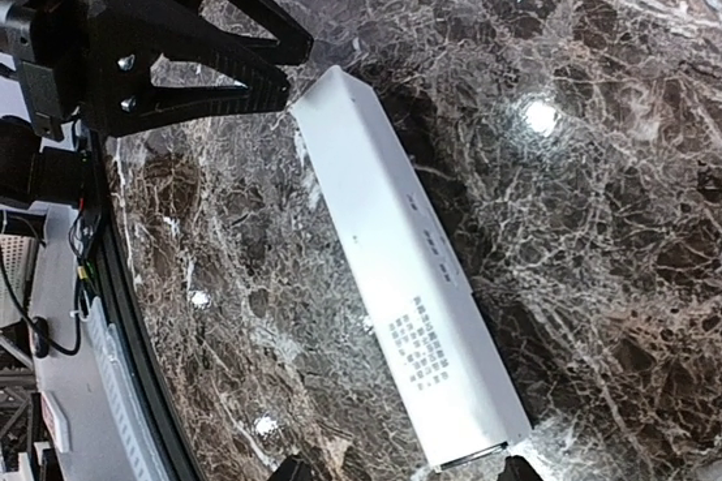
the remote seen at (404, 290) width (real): 3.4 centimeters
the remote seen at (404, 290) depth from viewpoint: 13.9 centimeters
